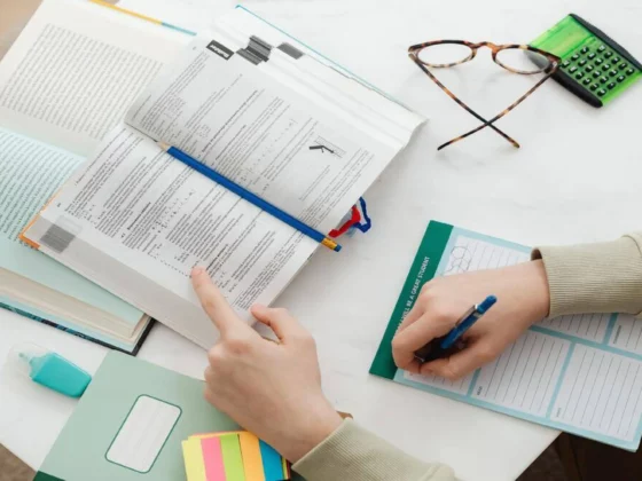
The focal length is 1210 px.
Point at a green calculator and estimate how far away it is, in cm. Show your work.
Pixel: (589, 61)
Endpoints: (548, 30), (626, 88)
Size in the image = sqrt((626 - 548)^2 + (88 - 30)^2) = 97 px
Actual size ≈ 9.3 cm
Depth = focal length * actual size / size in the image = 1210 * 9.3 / 97 = 116.0 cm
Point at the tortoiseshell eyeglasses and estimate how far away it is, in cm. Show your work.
Pixel: (500, 57)
Endpoints: (413, 61), (552, 75)
Size in the image = sqrt((552 - 413)^2 + (75 - 61)^2) = 140 px
Actual size ≈ 13.6 cm
Depth = focal length * actual size / size in the image = 1210 * 13.6 / 140 = 117.5 cm
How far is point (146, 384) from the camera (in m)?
1.056
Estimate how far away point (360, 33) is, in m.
1.199
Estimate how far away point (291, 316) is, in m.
1.064
